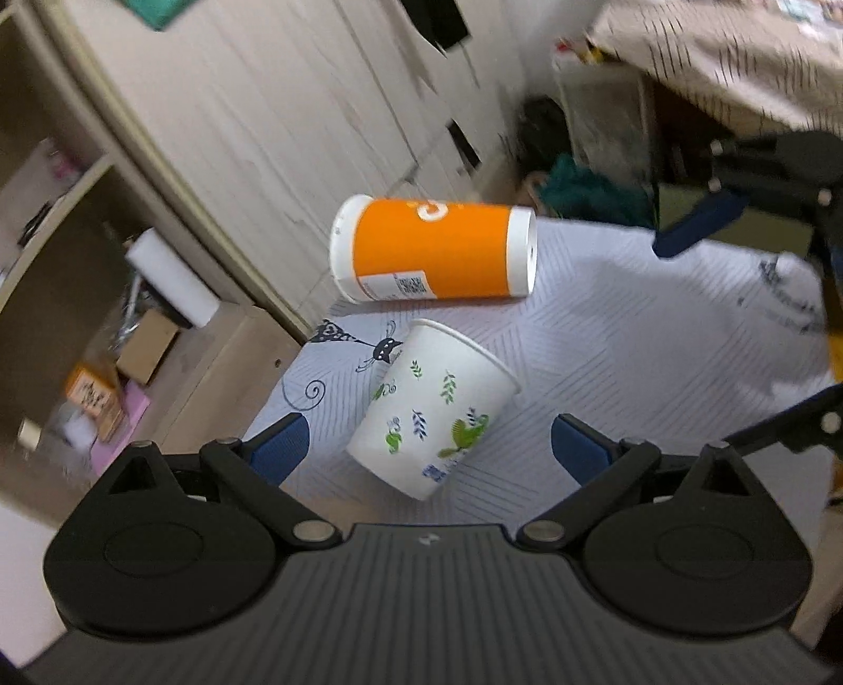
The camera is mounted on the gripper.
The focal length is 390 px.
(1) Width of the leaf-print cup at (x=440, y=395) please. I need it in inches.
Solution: 2.3
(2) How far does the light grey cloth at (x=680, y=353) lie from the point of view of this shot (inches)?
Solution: 8.2
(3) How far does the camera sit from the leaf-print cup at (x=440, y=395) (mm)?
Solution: 188
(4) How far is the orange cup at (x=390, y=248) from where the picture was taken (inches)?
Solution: 10.4
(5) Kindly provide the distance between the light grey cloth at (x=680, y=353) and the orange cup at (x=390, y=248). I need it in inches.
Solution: 8.0
